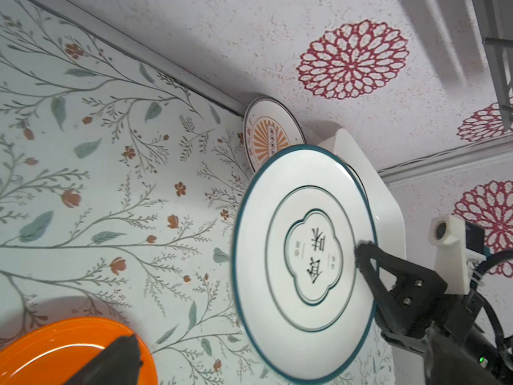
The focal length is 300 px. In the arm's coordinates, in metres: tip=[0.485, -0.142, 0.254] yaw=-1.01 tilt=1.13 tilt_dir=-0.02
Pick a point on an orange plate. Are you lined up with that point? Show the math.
Orange plate: at (31, 368)
Spot straight below the gripper: (53, 332)
Gap right in the image: about -0.007 m
Gap up in the image: about -0.024 m
Image right, in the arm's axes = (cos(yaw), sin(yaw)) = (cos(-1.01), sin(-1.01)) = (0.532, -0.847)
Image up, in the arm's axes = (-sin(yaw), cos(yaw)) = (0.847, 0.532)
Move = gap right * image right + gap up * image up = -0.007 * (0.532, -0.847) + (-0.024) * (0.847, 0.532) = (-0.024, -0.007) m
New position = tip + move = (0.485, -0.142) + (-0.024, -0.007) = (0.461, -0.149) m
Distance to move = sqrt((-0.024)^2 + (-0.007)^2) = 0.025 m
Lined up (within 0.02 m)? 0.025 >= 0.02, so no
